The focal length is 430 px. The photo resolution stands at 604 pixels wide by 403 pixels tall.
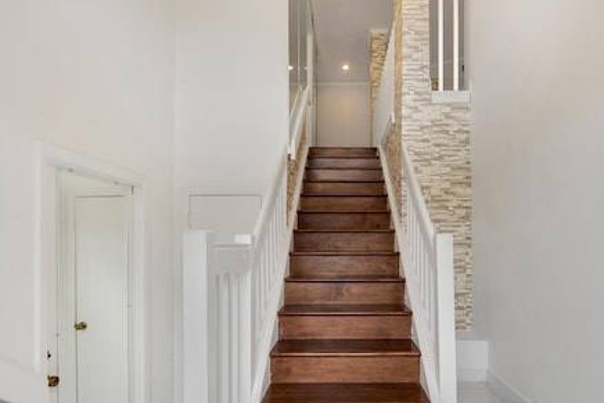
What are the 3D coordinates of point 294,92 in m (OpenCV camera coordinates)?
(-0.06, -1.08, 4.41)

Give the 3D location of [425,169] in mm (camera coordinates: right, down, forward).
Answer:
(1122, -280, 3783)

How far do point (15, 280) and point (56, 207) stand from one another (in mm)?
463

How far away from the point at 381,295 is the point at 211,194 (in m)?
1.69

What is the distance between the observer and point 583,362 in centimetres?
191

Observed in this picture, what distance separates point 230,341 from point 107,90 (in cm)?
176

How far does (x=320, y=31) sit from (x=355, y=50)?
36.1 inches

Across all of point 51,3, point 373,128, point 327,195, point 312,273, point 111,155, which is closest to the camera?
point 51,3

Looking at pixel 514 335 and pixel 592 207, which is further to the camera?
pixel 514 335

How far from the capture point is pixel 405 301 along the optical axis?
3182 mm

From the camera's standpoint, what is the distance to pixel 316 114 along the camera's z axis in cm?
838

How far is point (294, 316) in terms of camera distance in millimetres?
2967

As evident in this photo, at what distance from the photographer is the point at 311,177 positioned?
16.5 ft

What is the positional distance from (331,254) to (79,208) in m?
2.10

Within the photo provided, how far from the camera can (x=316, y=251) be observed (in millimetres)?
3823

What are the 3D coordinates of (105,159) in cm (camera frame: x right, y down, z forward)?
(-119, -24, 278)

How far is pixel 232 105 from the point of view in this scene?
393 centimetres

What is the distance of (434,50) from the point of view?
719cm

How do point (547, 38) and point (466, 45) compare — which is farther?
point (466, 45)

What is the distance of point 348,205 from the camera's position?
14.8 ft

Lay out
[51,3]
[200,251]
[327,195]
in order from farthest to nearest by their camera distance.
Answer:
[327,195]
[51,3]
[200,251]

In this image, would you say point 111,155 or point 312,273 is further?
point 312,273

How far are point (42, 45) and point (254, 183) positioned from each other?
186 cm
